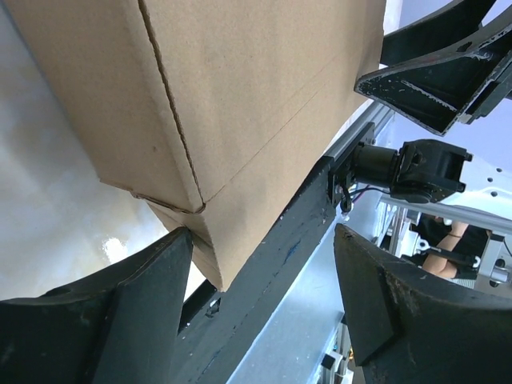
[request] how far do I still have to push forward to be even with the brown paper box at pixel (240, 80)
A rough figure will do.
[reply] 1 in
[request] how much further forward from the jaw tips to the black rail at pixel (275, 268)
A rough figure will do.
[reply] 3 in
